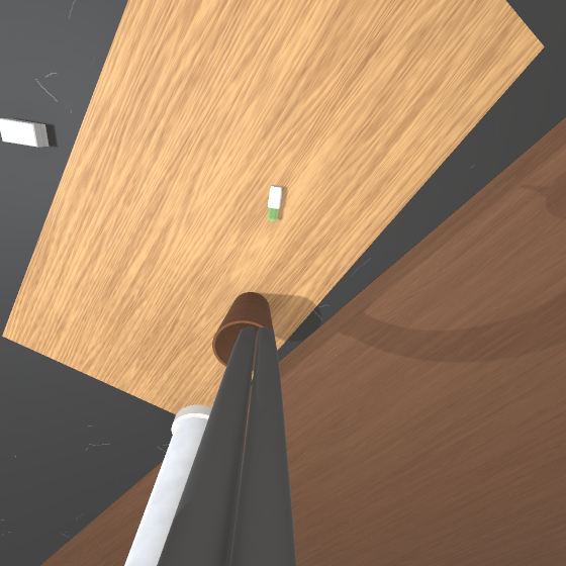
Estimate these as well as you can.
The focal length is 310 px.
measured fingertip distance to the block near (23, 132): 0.37 m
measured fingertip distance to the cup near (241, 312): 0.24 m
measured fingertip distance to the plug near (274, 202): 0.26 m
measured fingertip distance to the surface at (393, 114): 0.31 m
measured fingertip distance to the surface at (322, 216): 0.28 m
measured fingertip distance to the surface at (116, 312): 0.38 m
